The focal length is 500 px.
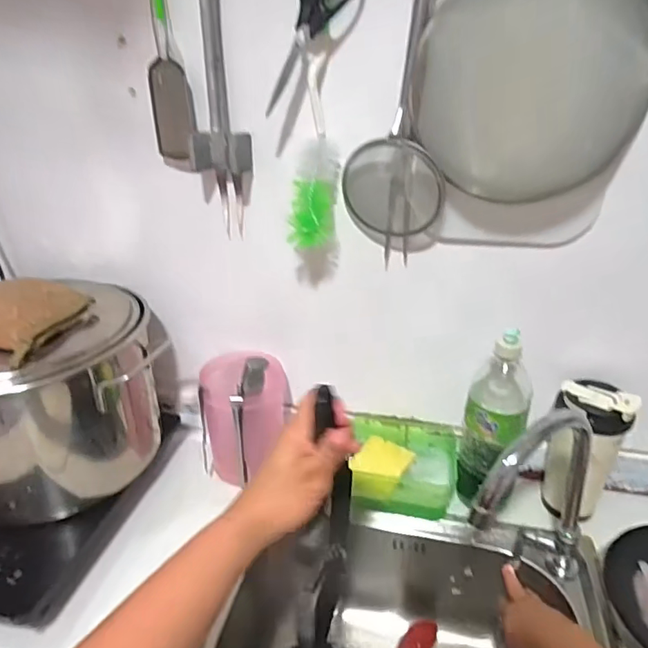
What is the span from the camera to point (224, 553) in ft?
1.106

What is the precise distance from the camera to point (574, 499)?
562 mm

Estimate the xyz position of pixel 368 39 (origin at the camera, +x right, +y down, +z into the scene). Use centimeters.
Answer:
(4.7, -30.3, 53.5)

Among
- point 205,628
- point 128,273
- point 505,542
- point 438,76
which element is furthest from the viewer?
point 128,273

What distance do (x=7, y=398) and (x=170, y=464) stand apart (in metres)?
0.265

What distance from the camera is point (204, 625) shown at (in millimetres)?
317

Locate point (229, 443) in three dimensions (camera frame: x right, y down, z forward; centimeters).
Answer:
(-13.3, 16.8, 70.4)

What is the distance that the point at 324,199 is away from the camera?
599 millimetres

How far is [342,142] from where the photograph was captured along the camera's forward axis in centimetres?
58.8

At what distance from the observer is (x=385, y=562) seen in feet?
2.565

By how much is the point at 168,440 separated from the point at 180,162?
1.416 feet

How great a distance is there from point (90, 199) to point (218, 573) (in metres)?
0.575

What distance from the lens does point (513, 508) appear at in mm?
714

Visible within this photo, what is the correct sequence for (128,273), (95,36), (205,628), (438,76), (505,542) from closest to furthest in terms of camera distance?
(205,628) → (438,76) → (95,36) → (505,542) → (128,273)

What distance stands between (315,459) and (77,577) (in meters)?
0.444

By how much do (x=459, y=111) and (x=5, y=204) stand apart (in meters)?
0.645

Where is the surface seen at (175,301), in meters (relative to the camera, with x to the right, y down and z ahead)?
(-0.231, -0.035, 0.778)

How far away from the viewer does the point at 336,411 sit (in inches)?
15.89

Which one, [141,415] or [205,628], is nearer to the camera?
[205,628]

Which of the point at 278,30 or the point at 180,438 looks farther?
the point at 180,438

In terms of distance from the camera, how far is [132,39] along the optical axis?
581mm

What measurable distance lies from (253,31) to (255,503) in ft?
1.643
